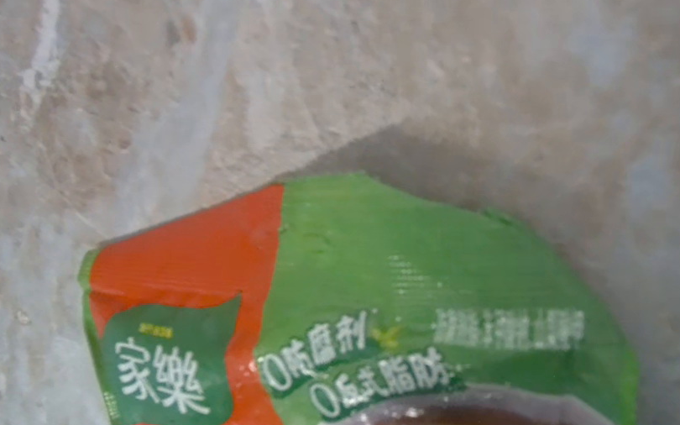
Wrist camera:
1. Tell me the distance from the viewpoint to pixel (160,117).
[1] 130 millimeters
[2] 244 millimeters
1
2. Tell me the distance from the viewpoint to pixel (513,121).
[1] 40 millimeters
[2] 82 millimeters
2
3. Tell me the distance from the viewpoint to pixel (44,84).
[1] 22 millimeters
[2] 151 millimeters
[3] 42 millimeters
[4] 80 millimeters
2
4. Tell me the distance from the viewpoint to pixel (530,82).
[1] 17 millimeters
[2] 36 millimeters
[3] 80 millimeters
3
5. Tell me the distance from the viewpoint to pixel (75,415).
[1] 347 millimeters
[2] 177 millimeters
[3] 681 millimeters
2
